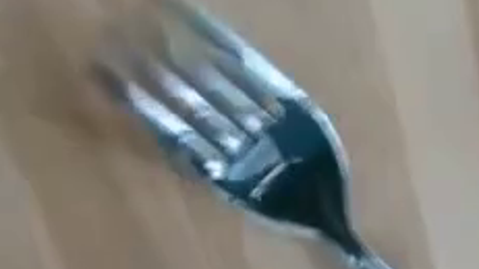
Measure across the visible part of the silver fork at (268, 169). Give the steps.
Physical size ≈ 2.4 cm
Endpoints: (239, 206), (319, 108)
Apparent size = √((319 − 239)² + (206 − 108)²) = 127 px
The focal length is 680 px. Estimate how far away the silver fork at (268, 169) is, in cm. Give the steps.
Depth = focal length × physical size / apparent size = 680 × 2.4 / 127 = 12.9 cm
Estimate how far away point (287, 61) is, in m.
0.122
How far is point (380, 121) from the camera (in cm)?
12.8
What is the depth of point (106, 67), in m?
0.120
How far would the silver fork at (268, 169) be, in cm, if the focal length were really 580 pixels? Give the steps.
Depth = focal length × physical size / apparent size = 580 × 2.4 / 127 = 11.0 cm
